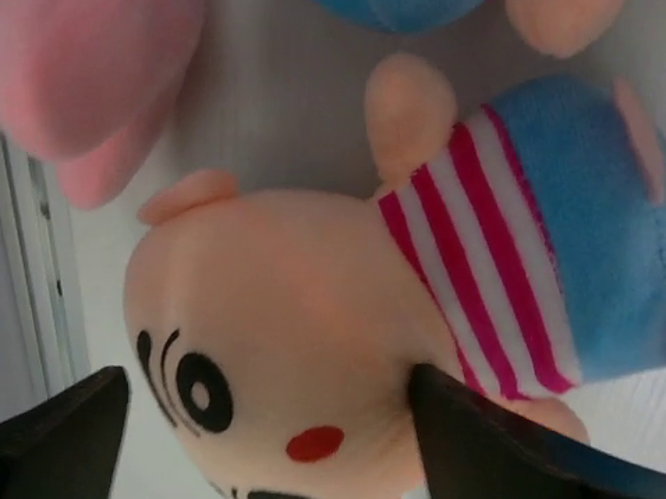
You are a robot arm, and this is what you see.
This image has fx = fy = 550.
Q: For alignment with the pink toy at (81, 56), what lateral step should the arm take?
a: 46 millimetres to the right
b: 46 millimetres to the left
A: b: 46 millimetres to the left
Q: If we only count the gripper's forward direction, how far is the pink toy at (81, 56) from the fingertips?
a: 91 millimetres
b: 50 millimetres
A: b: 50 millimetres
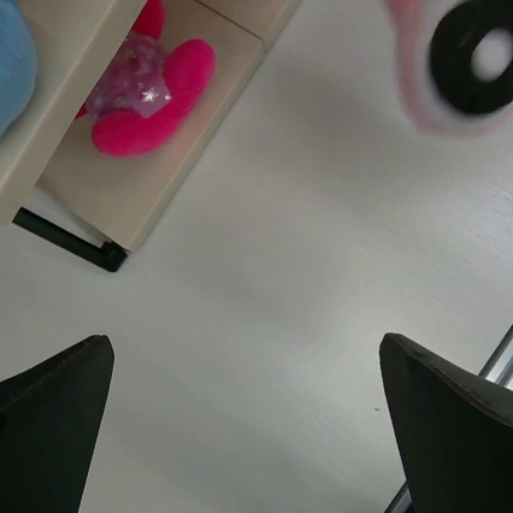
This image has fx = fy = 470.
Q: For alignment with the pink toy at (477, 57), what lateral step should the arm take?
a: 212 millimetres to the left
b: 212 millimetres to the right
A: b: 212 millimetres to the right
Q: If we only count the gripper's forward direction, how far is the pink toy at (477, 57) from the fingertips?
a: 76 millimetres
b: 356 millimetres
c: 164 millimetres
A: b: 356 millimetres
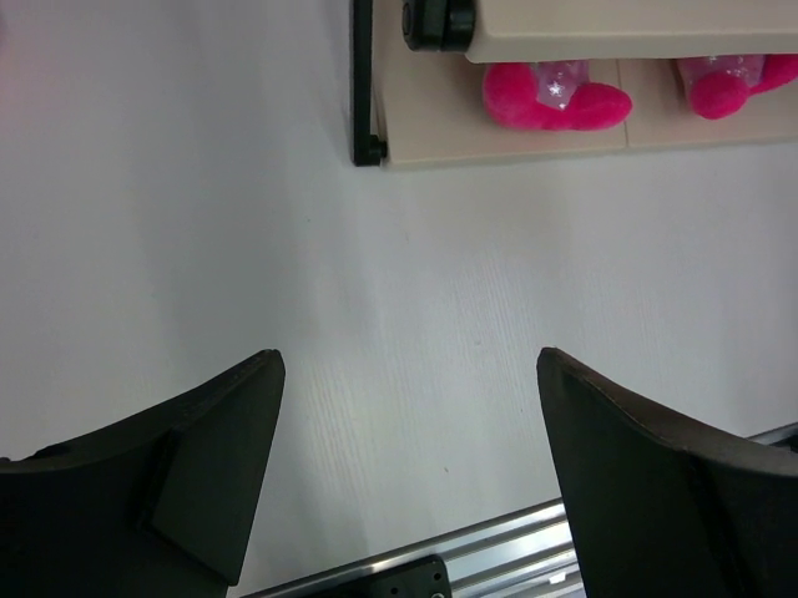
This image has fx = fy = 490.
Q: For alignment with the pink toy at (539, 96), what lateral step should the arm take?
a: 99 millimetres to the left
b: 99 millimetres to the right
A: b: 99 millimetres to the right
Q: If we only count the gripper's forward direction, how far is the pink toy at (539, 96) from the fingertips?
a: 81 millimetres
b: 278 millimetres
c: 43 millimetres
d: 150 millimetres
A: b: 278 millimetres
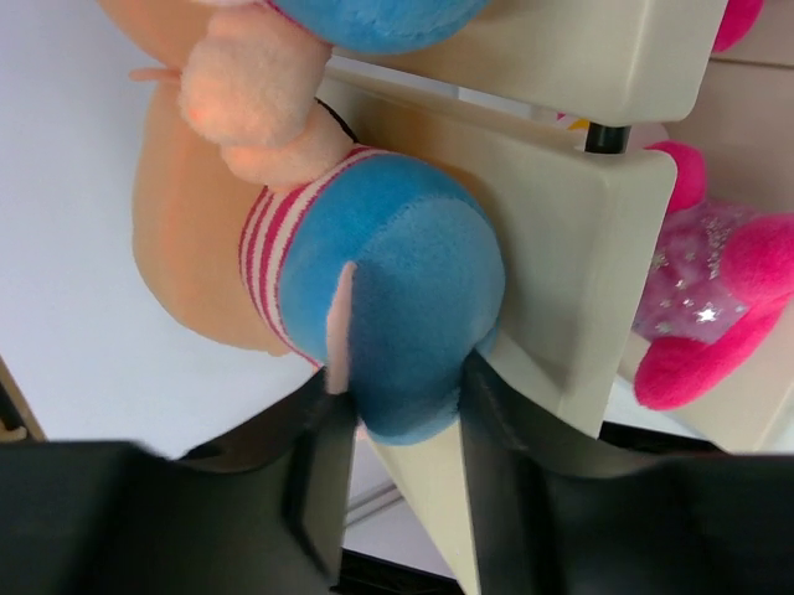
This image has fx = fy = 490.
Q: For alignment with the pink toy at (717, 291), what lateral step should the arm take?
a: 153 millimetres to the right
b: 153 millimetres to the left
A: a: 153 millimetres to the right
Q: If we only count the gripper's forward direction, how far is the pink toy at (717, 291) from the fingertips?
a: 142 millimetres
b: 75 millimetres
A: b: 75 millimetres
